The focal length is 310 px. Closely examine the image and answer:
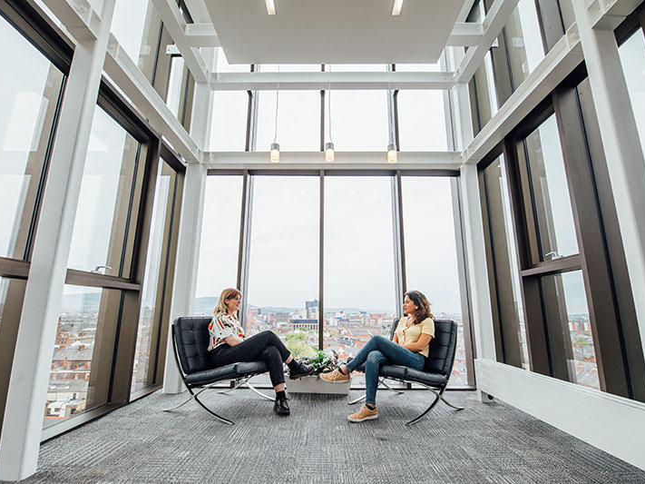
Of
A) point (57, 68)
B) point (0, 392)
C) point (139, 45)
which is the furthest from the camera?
point (139, 45)

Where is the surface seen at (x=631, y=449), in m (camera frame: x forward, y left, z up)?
(1.61, -1.63, -1.09)

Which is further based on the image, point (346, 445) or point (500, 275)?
point (500, 275)

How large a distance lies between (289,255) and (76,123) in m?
2.70

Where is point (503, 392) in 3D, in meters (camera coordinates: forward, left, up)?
(2.78, -1.64, -1.37)

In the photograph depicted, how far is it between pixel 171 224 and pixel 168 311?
1.11 meters

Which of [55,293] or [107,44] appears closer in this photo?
[55,293]

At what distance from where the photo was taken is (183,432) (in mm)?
2421

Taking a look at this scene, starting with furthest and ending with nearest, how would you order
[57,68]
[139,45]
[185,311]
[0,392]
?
[185,311]
[139,45]
[57,68]
[0,392]

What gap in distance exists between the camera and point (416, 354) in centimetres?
292

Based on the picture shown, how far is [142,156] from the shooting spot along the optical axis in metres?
3.36

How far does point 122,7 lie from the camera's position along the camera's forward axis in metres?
2.85

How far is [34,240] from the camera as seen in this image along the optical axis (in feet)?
6.68

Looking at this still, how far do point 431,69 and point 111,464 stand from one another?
19.0 feet

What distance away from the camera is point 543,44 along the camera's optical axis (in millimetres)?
2785

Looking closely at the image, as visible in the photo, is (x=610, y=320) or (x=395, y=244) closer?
(x=610, y=320)

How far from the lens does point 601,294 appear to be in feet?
7.15

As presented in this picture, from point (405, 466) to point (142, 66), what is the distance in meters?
4.24

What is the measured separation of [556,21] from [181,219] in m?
4.39

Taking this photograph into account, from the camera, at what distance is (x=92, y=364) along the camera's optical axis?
2694 mm

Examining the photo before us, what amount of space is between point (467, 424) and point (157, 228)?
3800 millimetres

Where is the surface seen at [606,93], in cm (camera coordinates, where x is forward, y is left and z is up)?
(194, -180, 95)

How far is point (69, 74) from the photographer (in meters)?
2.23
